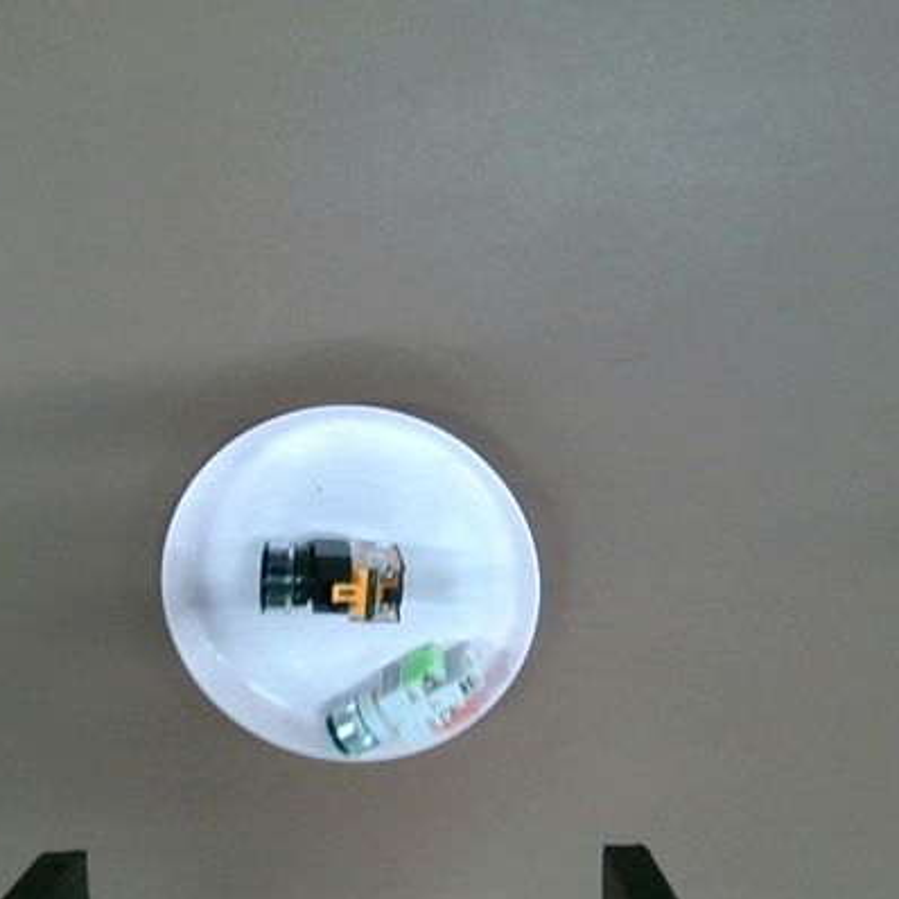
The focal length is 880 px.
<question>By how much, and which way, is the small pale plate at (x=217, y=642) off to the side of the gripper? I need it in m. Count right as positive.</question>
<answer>-0.081</answer>
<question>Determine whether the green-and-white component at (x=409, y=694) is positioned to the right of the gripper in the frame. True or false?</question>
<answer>true</answer>
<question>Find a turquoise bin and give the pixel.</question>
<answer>turquoise bin not found</answer>
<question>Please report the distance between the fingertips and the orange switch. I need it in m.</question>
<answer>0.244</answer>
